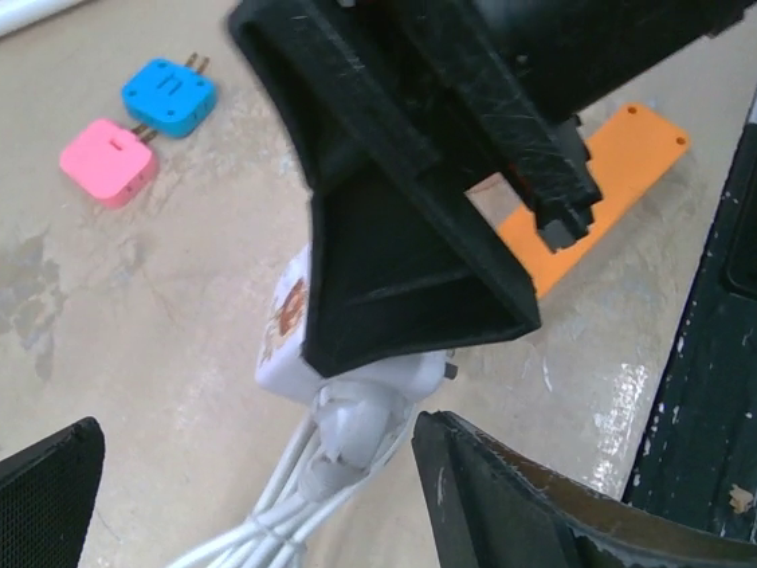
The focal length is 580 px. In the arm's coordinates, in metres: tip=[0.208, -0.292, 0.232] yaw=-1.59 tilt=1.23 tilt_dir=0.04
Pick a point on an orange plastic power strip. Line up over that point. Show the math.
Orange plastic power strip: pixel (636, 147)
Where the gripper would land: (312, 469)
Error right in the picture ≈ 0.198 m
Error up in the picture ≈ 0.213 m
Picture right, in the arm's axes = (cos(yaw), sin(yaw)) = (cos(-1.59), sin(-1.59)) = (-0.019, -1.000)
Picture up, in the arm's axes = (-sin(yaw), cos(yaw)) = (1.000, -0.019)
Move = error right × picture right + error up × picture up = 0.198 × (-0.019, -1.000) + 0.213 × (1.000, -0.019) = (0.209, -0.202) m
New position = tip + move = (0.208, -0.292) + (0.209, -0.202) = (0.417, -0.494) m
Length of the move = √(0.209² + (-0.202)²) = 0.291 m
Lined up to begin with (within 0.02 m)? 0.291 ≥ 0.02, so no
